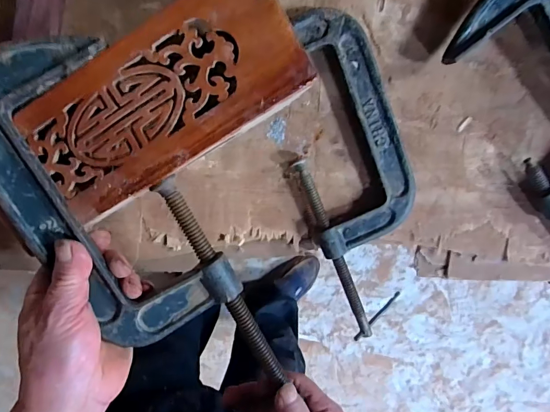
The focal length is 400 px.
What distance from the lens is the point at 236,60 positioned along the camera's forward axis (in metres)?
0.276

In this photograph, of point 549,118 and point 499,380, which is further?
point 499,380

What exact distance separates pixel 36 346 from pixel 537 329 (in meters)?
1.538

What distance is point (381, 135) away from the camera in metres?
0.431

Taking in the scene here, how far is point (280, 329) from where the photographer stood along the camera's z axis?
99.2 centimetres

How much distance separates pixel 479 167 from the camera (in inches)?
18.13

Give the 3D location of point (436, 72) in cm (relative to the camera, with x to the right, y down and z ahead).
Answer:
(16.6, -13.7, 44.0)

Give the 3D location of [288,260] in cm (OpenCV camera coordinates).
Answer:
(3.4, 16.3, 117.8)

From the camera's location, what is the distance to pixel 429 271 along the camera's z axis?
1.573ft

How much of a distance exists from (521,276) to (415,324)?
2.853 feet

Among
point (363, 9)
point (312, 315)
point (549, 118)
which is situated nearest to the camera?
point (363, 9)

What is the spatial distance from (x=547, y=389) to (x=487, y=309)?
396 mm

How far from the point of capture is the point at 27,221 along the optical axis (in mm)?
276

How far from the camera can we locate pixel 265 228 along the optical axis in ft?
1.464

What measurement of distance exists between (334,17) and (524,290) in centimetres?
128.1

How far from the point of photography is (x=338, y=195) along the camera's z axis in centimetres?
44.8

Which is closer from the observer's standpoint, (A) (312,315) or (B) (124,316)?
(B) (124,316)

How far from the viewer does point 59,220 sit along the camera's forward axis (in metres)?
0.282

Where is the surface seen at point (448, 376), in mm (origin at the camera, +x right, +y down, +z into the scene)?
(568, 570, 1339)

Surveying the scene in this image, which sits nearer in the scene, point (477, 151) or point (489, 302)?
point (477, 151)

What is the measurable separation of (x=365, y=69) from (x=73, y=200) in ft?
1.002

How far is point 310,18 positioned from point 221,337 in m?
0.984

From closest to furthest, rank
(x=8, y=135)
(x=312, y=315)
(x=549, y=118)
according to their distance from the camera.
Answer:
(x=8, y=135), (x=549, y=118), (x=312, y=315)
